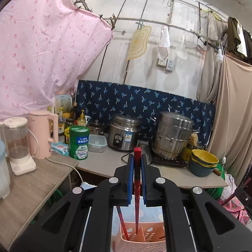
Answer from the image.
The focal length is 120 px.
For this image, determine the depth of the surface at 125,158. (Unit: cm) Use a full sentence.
From the viewpoint of this photo, the surface at 125,158 is 81.5 cm away.
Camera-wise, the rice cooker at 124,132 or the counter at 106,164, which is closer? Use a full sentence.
Of the rice cooker at 124,132 and the counter at 106,164, the shallower in depth is the counter.
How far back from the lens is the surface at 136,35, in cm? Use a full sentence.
In this image, the depth of the surface at 136,35 is roughly 90.0 cm.
